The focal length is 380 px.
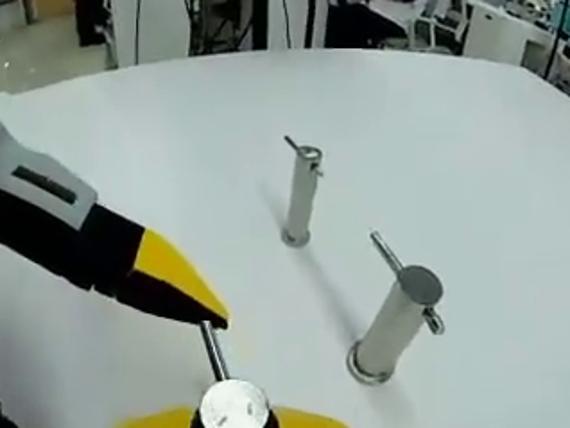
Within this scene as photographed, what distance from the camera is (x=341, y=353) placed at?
7.12 inches

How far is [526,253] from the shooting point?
258mm

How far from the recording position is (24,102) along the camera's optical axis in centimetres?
37.2

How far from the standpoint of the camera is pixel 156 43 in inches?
65.92

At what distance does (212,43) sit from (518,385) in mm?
2327

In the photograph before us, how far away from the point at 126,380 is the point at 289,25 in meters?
2.040

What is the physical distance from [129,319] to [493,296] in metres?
0.225

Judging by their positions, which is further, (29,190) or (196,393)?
(196,393)

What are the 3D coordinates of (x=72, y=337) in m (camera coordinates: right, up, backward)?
(-0.107, -0.063, -0.165)

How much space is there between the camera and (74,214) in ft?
0.394

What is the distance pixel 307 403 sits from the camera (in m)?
0.159

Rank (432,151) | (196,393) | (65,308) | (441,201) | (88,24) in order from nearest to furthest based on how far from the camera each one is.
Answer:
(196,393)
(65,308)
(441,201)
(432,151)
(88,24)

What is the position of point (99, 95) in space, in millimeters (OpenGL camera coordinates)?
(-207, 141, -384)

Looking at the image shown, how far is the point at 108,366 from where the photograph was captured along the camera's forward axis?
15.7 cm

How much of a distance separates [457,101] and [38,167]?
20.33 inches

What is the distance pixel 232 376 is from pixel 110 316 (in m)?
0.073

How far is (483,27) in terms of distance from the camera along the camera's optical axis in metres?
2.649

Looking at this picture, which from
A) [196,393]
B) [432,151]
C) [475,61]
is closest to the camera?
[196,393]

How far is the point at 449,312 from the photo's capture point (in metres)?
0.208

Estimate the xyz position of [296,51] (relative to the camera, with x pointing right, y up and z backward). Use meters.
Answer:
(0.026, 0.252, -0.552)

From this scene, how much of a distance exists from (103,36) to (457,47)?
3163 mm

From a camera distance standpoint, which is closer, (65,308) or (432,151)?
(65,308)

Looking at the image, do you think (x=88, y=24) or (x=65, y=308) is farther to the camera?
(x=88, y=24)
